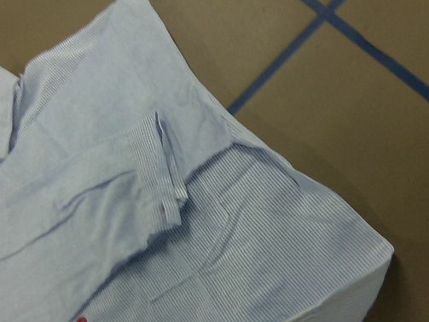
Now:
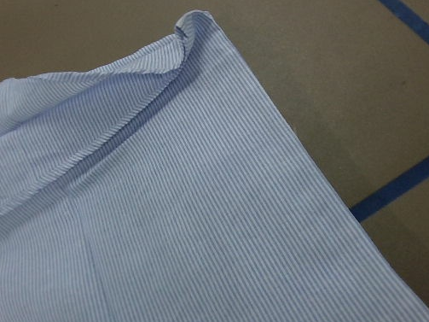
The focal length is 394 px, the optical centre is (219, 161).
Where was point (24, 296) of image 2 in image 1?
[51, 196]
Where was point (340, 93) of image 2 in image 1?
[226, 23]
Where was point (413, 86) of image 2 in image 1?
[268, 10]
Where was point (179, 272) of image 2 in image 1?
[144, 155]
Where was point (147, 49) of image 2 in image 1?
[98, 18]
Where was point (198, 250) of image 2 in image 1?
[153, 139]
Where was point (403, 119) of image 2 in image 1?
[265, 32]
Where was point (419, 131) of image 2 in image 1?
[274, 38]
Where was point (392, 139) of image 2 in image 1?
[259, 46]
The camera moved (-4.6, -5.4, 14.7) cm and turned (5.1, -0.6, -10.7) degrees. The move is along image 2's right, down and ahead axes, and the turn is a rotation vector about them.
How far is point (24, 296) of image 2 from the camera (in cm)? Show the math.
Match in image 1: (51, 196)
Lens distortion: small
Corrected for the turn = (51, 196) rotated by (-5.1, 0.6, 10.7) degrees = (48, 200)
Shift in y = 200 - 296 = -96 px
Pixels from centre = 200 - 161 = 39 px
Depth = (focal length × move down - pixels from centre × move ahead) / shift = (394 × (-5.4) - 39 × 14.7) / (-96) = (-2127.6 - 573.3) / (-96) = -2700.9 / (-96) = 28.1 cm
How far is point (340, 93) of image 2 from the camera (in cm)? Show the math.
Match in image 1: (226, 23)
Lens distortion: small
Corrected for the turn = (226, 23) rotated by (-5.1, 0.6, 10.7) degrees = (252, 65)
Shift in x = 252 - 340 = -88 px
Pixels from centre = 252 - 219 = 33 px
Depth = (focal length × move right - pixels from centre × move ahead) / shift = (394 × (-4.6) - 33 × 14.7) / (-88) = (-1812.4 - 485.1) / (-88) = -2297.5 / (-88) = 26.1 cm
